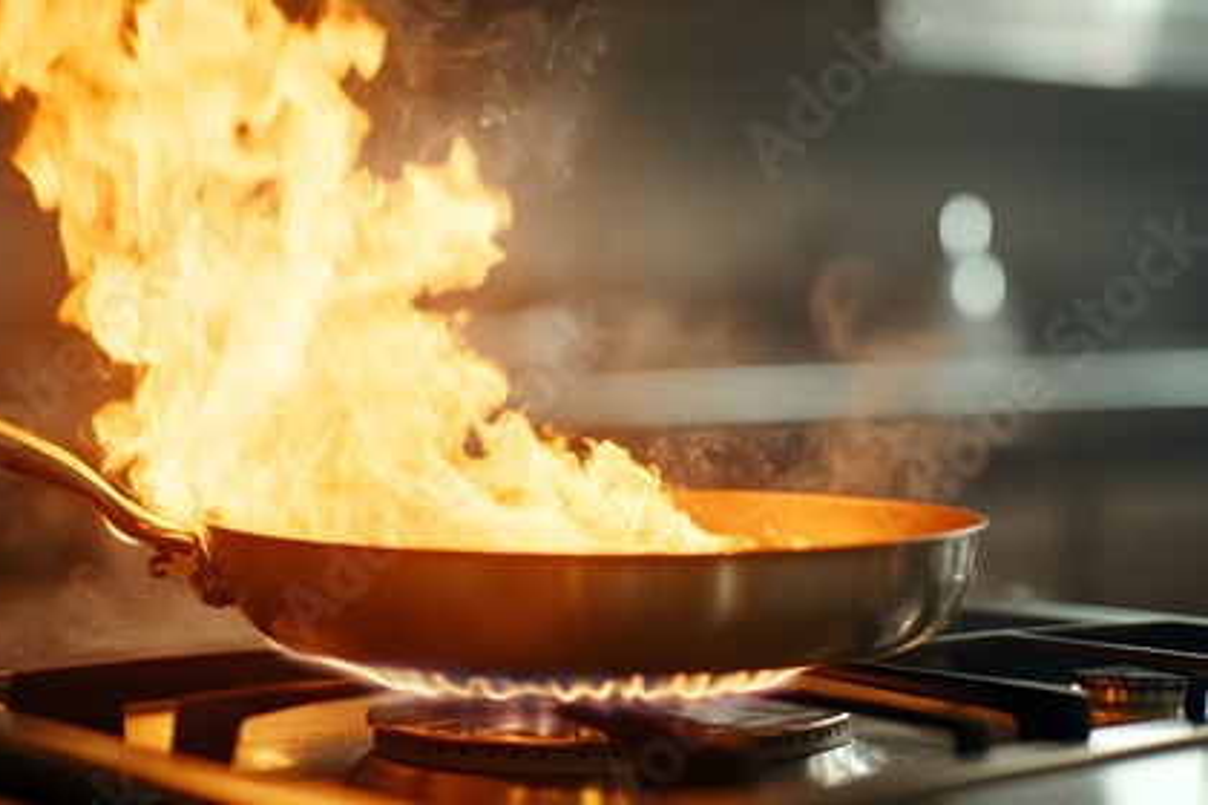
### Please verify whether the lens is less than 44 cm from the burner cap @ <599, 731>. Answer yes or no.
no

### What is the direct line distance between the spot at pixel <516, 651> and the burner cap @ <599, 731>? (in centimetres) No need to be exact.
7 cm

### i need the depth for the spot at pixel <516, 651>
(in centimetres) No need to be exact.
95 cm

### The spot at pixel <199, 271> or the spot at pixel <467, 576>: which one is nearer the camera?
the spot at pixel <467, 576>

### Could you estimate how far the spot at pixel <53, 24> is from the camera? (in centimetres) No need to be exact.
122 cm

